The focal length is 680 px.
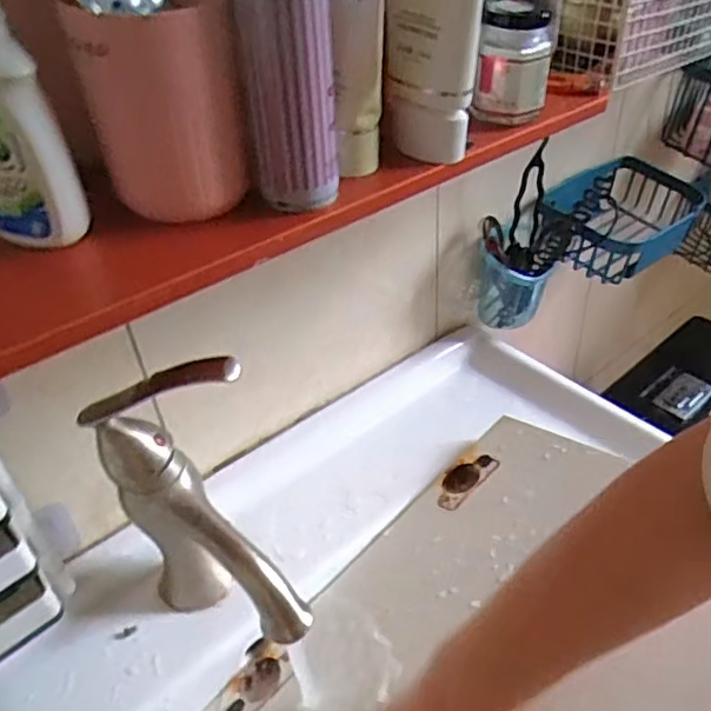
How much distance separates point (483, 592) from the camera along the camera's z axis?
478 mm

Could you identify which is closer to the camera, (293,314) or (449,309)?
(293,314)

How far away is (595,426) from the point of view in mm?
636

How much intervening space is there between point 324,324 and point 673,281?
87.4 cm

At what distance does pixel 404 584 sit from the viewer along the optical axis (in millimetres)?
514

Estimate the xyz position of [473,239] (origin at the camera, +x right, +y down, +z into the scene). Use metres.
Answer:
(0.118, -0.113, 0.675)

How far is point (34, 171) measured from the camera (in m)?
0.338

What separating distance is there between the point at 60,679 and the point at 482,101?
49.2 centimetres

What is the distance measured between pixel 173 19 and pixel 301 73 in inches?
2.44

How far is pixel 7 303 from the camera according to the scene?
1.202 ft

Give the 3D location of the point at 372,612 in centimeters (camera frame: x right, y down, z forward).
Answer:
(1.3, 19.3, 50.4)

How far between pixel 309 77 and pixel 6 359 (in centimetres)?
19.3

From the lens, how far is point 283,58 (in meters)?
0.342

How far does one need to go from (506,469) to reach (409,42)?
0.333 meters

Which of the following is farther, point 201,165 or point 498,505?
point 498,505

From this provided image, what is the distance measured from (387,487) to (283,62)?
376 millimetres

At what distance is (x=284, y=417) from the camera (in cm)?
62.6

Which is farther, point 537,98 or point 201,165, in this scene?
point 537,98

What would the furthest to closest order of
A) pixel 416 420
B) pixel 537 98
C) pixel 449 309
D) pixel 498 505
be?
pixel 449 309 → pixel 416 420 → pixel 498 505 → pixel 537 98

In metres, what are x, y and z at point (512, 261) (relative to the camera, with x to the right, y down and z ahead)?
(0.157, -0.092, 0.674)

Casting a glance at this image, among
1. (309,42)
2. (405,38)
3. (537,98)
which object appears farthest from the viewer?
(537,98)

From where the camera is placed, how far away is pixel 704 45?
0.606 m

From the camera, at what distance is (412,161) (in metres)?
0.442
